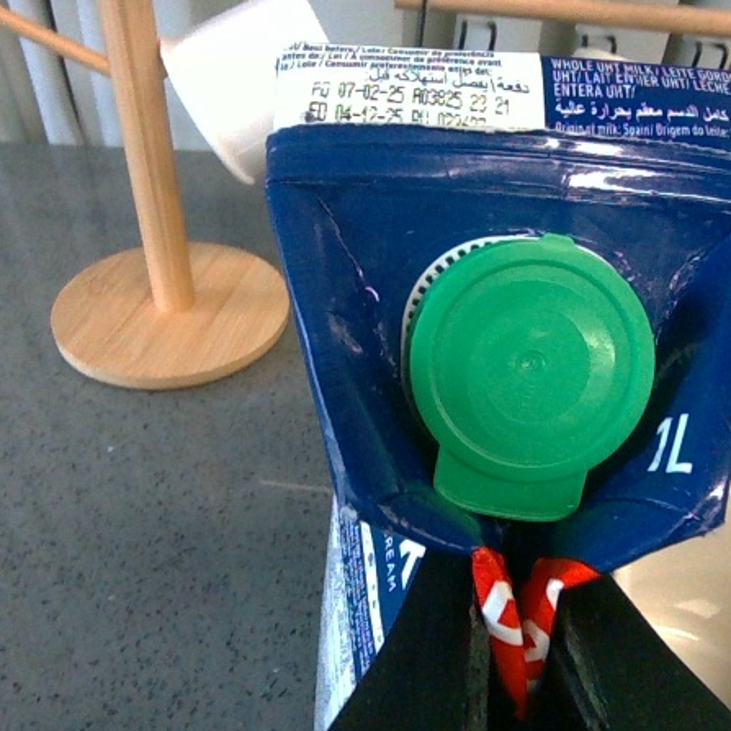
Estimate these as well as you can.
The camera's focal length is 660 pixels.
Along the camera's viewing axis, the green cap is 3.0 inches out.
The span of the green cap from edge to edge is 1.1 inches.
